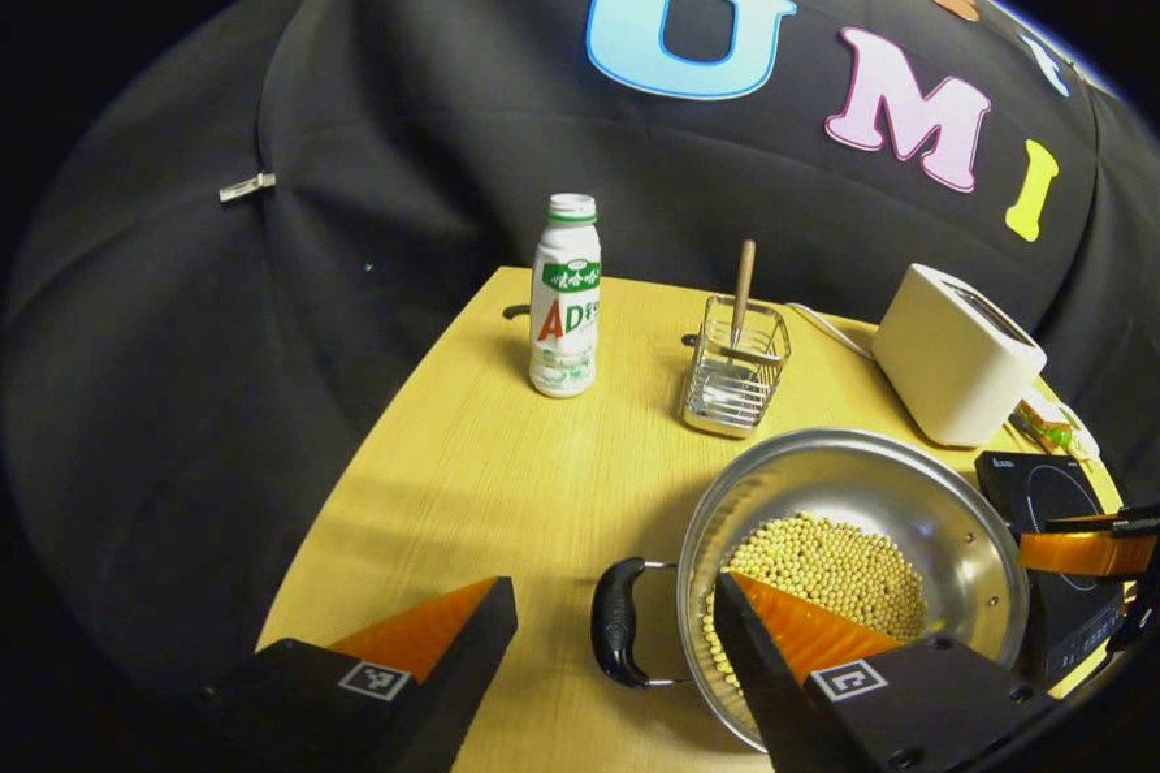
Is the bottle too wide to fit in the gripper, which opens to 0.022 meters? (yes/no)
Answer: Yes
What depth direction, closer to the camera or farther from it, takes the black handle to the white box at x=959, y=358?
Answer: Farther
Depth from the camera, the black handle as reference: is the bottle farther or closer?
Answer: Farther
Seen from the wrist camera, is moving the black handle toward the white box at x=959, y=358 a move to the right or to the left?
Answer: Right
